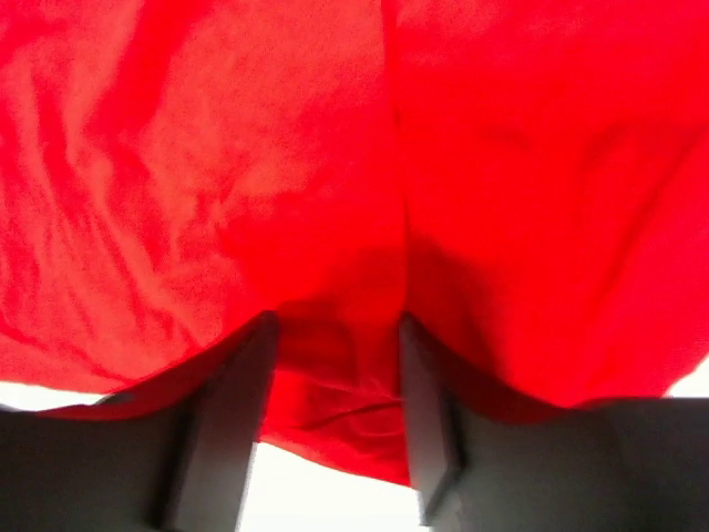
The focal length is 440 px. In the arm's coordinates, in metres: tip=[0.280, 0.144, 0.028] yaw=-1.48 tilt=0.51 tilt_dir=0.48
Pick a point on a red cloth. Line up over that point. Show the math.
Red cloth: pixel (485, 166)
Spot straight below the gripper: (336, 320)
Gap right in the image ≈ 0.043 m
Gap up in the image ≈ 0.053 m
Image right, in the arm's axes = (cos(yaw), sin(yaw)) = (cos(-1.48), sin(-1.48)) = (0.091, -0.996)
Image up, in the arm's axes = (-sin(yaw), cos(yaw)) = (0.996, 0.091)
Move = gap right × image right + gap up × image up = 0.043 × (0.091, -0.996) + 0.053 × (0.996, 0.091) = (0.057, -0.038) m
New position = tip + move = (0.280, 0.144) + (0.057, -0.038) = (0.337, 0.106) m
Distance to move = √(0.057² + (-0.038)²) = 0.069 m
Lined up already (within 0.02 m)? 0.069 ≥ 0.02, so no
